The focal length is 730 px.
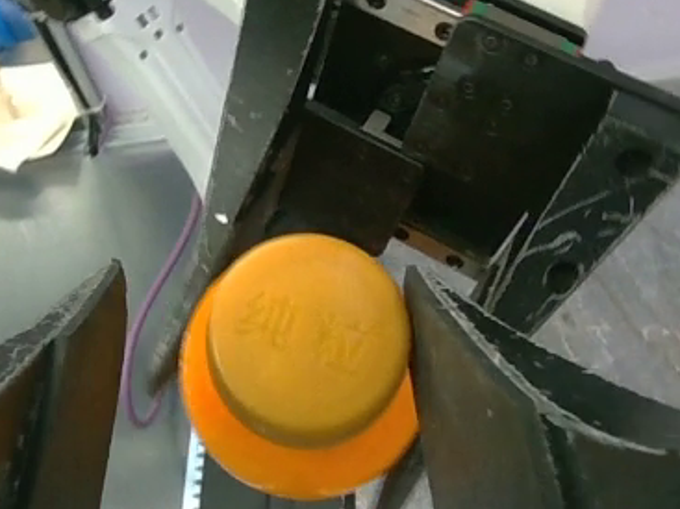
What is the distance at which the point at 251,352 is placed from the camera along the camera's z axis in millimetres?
136

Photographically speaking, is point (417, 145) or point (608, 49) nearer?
point (417, 145)

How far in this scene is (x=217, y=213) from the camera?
195mm

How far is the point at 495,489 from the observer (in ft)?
0.32

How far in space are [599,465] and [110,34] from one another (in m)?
0.46

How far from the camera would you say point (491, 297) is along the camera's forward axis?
7.36 inches

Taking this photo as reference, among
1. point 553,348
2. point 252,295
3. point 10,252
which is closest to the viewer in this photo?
point 252,295

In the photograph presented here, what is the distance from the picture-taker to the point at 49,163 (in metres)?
0.86

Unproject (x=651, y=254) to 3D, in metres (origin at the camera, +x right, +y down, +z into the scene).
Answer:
(0.273, -0.002, 0.665)

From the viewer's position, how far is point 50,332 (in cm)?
10.7

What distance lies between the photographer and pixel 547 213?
176mm

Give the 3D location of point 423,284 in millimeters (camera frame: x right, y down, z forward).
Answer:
(15, 5, 139)

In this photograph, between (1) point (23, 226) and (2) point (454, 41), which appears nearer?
(2) point (454, 41)

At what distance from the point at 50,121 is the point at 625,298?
0.67m

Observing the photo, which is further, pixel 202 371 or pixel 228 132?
pixel 228 132

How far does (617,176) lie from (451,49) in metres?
0.05

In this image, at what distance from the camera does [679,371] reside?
598mm

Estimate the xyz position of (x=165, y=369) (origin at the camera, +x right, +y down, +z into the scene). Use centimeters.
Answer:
(-5.0, 3.3, 20.7)

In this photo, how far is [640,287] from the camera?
64.6cm

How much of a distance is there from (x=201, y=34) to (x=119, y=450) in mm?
456

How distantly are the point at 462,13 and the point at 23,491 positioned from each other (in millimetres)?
142

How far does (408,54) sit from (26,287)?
65.7 cm

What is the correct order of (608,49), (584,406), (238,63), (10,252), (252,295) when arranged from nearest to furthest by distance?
(584,406)
(252,295)
(238,63)
(10,252)
(608,49)
